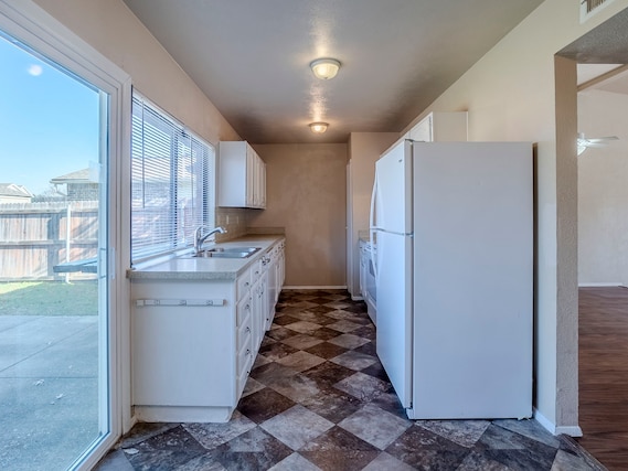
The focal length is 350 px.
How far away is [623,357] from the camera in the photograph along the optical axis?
297 cm

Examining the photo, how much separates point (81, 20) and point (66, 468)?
2.04 metres

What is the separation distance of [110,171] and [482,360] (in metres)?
2.38

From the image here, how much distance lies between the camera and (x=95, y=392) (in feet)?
5.82

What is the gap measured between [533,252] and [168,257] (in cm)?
253

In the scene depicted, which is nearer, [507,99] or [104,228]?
[104,228]

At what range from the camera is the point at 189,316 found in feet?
6.60

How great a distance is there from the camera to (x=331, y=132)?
507 cm

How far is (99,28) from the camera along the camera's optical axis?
5.64 ft

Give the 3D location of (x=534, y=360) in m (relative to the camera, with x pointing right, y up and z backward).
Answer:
(1.34, -0.76, -2.12)

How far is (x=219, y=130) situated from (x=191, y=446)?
3.30 meters

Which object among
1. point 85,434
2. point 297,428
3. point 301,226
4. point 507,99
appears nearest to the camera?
point 85,434

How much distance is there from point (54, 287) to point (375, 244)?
7.93 ft

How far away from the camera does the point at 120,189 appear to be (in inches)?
74.2

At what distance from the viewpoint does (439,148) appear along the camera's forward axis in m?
2.08

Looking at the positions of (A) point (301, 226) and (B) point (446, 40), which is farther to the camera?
(A) point (301, 226)

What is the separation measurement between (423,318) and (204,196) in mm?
2739

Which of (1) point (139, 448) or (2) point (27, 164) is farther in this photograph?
(1) point (139, 448)

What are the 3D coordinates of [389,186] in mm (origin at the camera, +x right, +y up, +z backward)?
(530, 345, -2449)

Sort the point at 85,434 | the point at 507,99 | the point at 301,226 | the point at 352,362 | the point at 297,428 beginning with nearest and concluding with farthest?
the point at 85,434, the point at 297,428, the point at 507,99, the point at 352,362, the point at 301,226

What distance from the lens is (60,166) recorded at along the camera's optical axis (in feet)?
4.99

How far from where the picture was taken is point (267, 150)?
5821 mm

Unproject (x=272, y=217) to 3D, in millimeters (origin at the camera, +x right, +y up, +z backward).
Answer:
(-713, 302, -5842)
